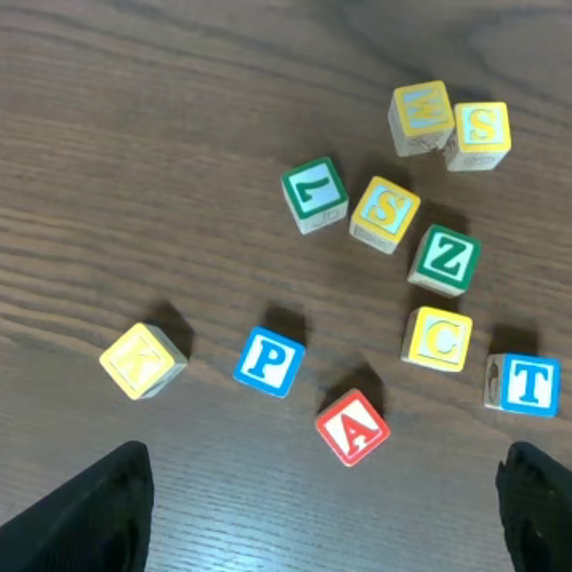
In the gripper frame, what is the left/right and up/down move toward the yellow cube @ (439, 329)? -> 6.4 cm right, then 7.1 cm down
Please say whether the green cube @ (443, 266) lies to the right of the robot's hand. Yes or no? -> yes
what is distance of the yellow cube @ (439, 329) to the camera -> 28.0 cm
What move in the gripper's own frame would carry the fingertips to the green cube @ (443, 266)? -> 6.7 cm right, then 4.3 cm down, then 19.1 cm forward
